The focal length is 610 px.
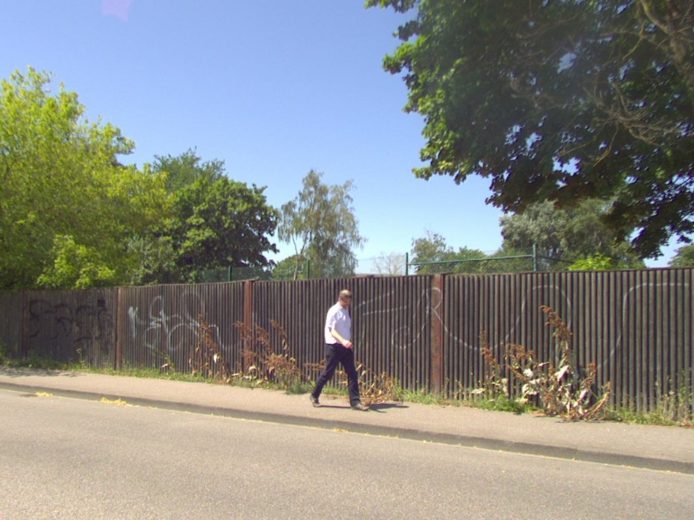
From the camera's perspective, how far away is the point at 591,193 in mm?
17045

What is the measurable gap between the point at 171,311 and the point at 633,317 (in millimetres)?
8970

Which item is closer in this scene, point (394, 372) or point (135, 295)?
point (394, 372)

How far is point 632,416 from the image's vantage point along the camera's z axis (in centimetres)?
864

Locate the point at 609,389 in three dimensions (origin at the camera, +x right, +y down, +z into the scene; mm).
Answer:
(3647, 1780, 9010)

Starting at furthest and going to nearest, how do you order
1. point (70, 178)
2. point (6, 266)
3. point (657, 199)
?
point (657, 199) > point (70, 178) > point (6, 266)

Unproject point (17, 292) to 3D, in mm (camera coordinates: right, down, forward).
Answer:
(-9326, 890, 16224)

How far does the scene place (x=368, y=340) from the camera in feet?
35.5

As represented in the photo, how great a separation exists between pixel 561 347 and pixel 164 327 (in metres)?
8.26

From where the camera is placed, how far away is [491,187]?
19129 millimetres

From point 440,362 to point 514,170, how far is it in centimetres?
837

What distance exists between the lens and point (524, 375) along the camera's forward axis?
28.7 feet

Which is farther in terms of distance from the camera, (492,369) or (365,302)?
(365,302)

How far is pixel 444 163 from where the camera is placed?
54.0ft

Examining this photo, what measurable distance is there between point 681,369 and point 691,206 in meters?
13.1

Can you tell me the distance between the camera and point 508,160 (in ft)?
55.4

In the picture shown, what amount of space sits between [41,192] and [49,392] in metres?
6.88

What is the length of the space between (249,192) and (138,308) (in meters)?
56.4

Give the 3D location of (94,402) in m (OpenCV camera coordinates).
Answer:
(-4.64, 2.55, 10.63)

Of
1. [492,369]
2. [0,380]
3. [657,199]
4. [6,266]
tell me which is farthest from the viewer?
[657,199]

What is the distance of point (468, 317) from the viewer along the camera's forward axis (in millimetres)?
10078

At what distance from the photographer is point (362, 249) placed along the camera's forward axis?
80.4m
